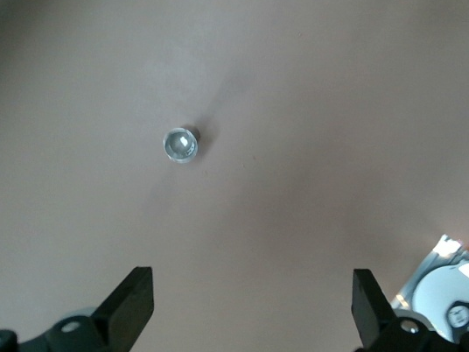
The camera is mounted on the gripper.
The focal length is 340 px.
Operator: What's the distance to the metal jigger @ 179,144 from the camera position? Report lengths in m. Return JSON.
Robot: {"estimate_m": 0.595}
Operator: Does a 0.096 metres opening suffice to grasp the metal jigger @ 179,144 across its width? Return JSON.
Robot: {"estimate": true}
